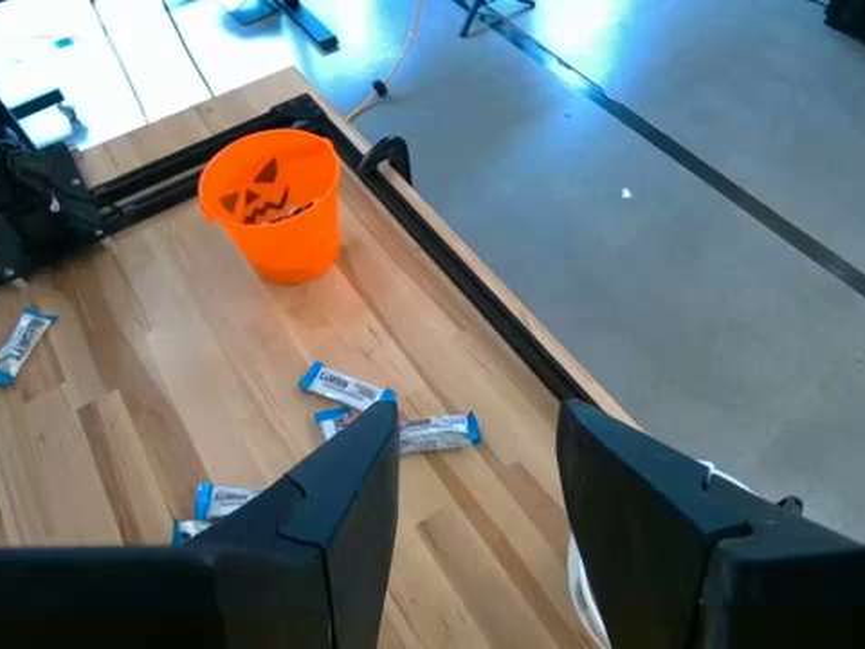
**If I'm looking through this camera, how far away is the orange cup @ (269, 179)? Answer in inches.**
26.9 inches

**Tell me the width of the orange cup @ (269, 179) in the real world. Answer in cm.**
13.9 centimetres

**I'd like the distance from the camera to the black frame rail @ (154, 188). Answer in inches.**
30.3 inches

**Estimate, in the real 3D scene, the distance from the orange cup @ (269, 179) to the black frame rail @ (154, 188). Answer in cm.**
19.6 centimetres

